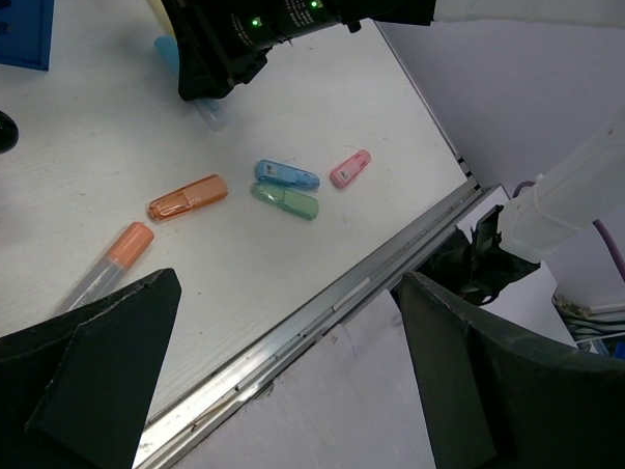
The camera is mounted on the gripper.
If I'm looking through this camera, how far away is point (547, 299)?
75.4 centimeters.
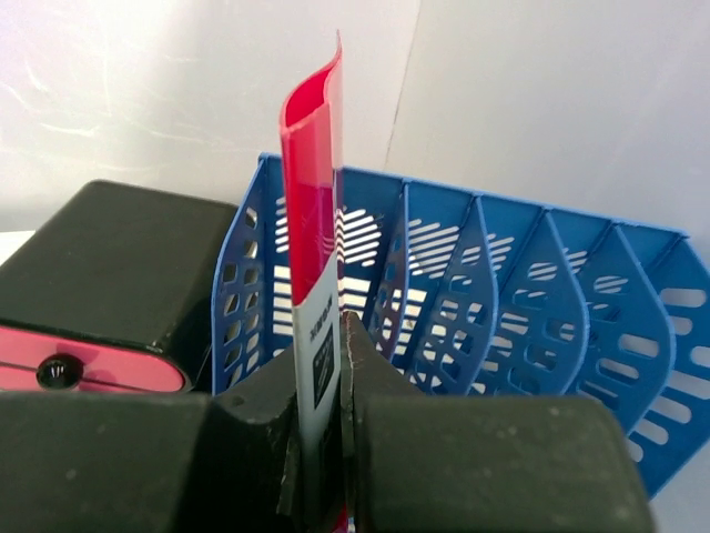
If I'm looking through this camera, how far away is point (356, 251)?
36.1 centimeters.
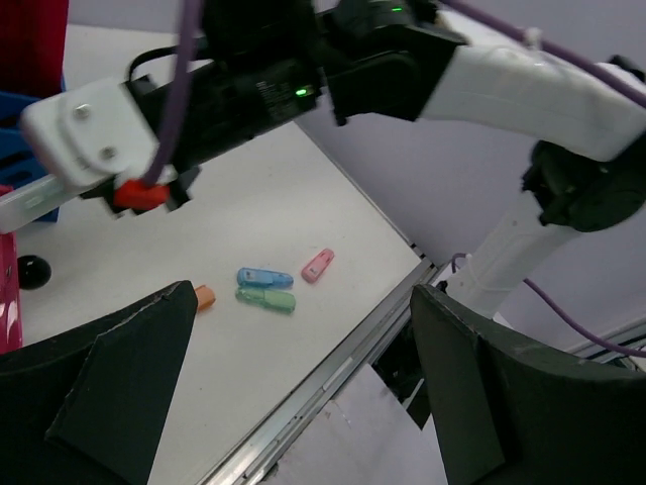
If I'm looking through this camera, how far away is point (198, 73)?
24.5 centimeters.
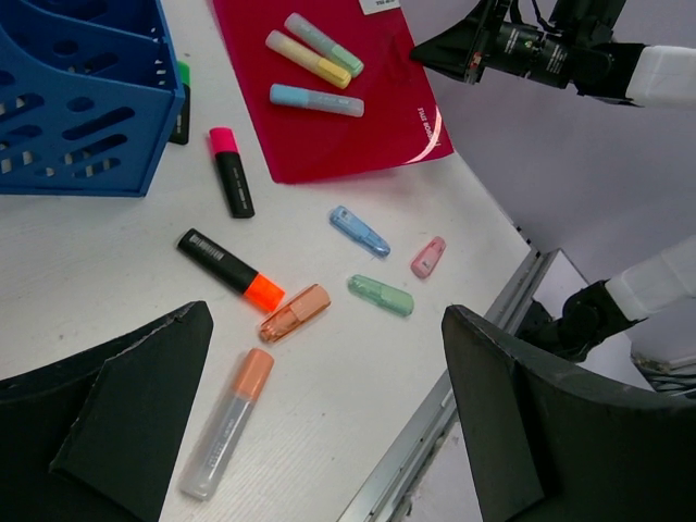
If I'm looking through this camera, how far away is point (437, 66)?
56.6 centimeters.
